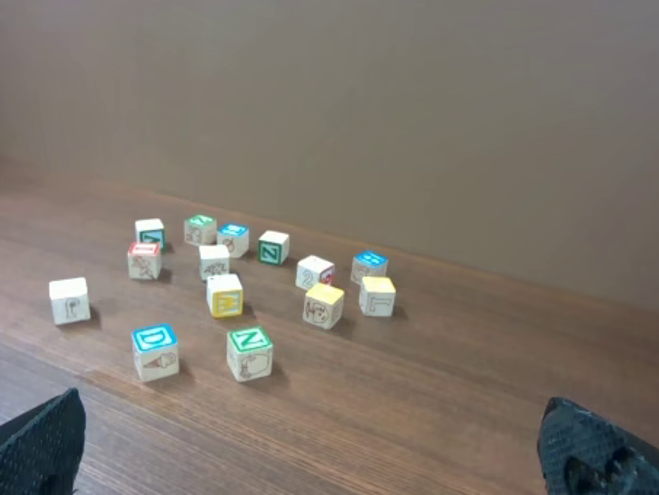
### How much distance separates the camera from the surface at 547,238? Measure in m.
0.577 m or so.

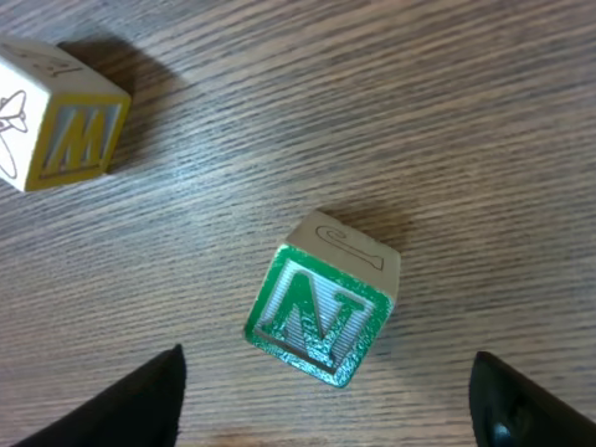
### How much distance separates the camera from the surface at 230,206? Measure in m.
0.129 m or so.

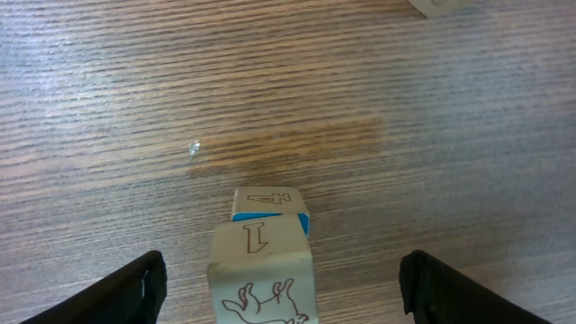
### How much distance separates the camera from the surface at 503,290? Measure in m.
0.176 m or so.

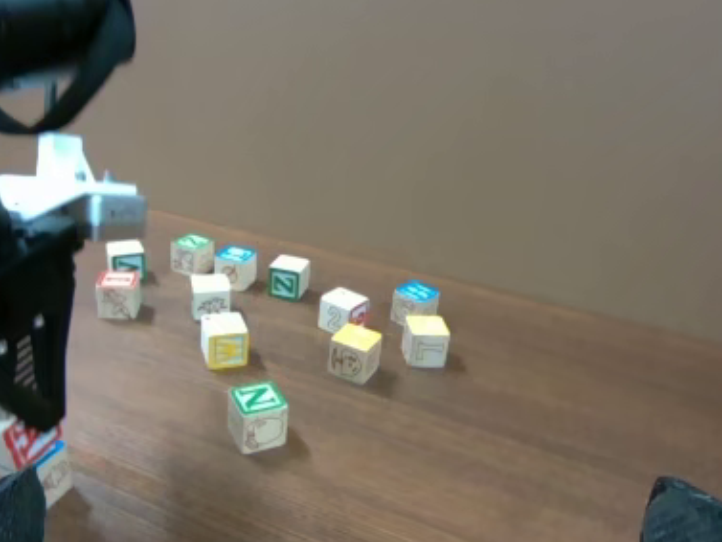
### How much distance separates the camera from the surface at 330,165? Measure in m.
0.655 m or so.

